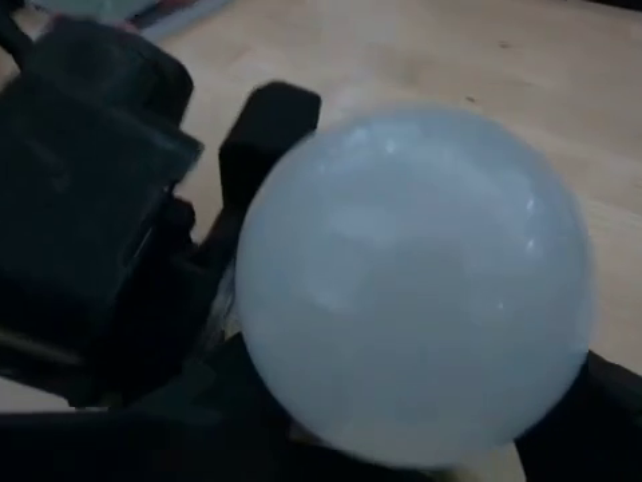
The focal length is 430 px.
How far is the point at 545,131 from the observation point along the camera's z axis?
0.270 meters

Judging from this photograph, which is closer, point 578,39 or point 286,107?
point 286,107

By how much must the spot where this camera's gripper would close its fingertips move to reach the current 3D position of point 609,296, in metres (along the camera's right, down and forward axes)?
(0.123, 0.008, 0.095)

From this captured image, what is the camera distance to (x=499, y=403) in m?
0.066

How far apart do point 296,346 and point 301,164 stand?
30mm

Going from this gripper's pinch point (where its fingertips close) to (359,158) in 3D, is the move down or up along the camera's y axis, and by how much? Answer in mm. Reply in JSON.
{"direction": "up", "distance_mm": 32}

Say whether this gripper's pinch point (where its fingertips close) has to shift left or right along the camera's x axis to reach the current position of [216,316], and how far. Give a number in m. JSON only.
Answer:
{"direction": "left", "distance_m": 0.052}

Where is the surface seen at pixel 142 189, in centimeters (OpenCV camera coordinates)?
(-3.5, -1.0, 8.8)

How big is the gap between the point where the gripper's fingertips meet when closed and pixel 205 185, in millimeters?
207

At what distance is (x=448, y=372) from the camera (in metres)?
0.065

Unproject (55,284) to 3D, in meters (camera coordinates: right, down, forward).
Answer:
(-0.045, 0.007, 0.077)

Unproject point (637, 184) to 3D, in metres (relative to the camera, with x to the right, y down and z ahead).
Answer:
(0.183, -0.033, 0.237)

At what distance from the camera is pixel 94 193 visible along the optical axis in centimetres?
8.4

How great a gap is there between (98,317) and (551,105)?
0.989 feet

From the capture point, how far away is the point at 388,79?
0.321 m

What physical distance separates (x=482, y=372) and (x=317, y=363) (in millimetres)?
25

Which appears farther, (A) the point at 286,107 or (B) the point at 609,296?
(B) the point at 609,296

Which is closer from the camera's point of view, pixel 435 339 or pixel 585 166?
pixel 435 339

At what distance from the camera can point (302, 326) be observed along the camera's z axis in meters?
0.069

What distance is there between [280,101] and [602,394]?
0.137 metres

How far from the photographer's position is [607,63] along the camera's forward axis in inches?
11.77

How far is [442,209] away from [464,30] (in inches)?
13.31

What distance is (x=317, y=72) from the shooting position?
1.106 feet

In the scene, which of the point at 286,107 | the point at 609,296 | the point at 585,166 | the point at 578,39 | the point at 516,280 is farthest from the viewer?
the point at 578,39

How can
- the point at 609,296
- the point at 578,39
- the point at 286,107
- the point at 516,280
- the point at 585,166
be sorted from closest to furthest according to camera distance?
the point at 516,280, the point at 286,107, the point at 609,296, the point at 585,166, the point at 578,39

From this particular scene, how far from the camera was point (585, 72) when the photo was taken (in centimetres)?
29.7
